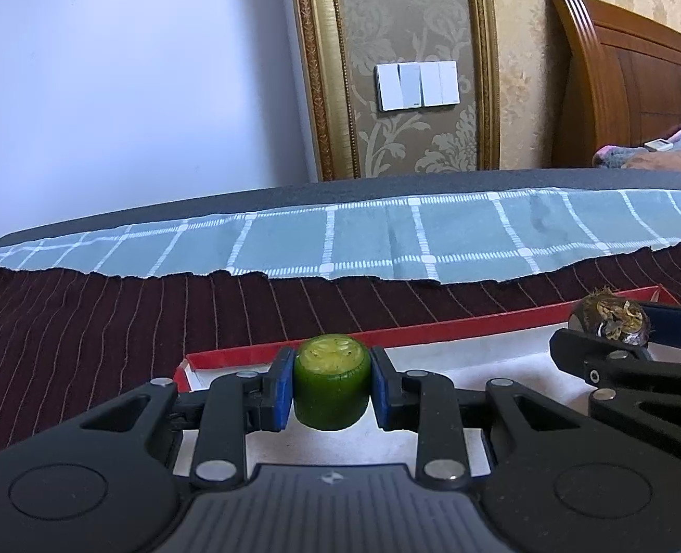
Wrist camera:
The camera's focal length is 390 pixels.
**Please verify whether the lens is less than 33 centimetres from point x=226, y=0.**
no

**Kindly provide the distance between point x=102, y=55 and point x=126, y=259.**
49.2 centimetres

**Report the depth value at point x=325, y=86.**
62.0 centimetres

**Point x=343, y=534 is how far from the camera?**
4.7 centimetres

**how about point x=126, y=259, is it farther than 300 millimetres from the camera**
yes

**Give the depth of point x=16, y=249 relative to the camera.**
47.6 centimetres

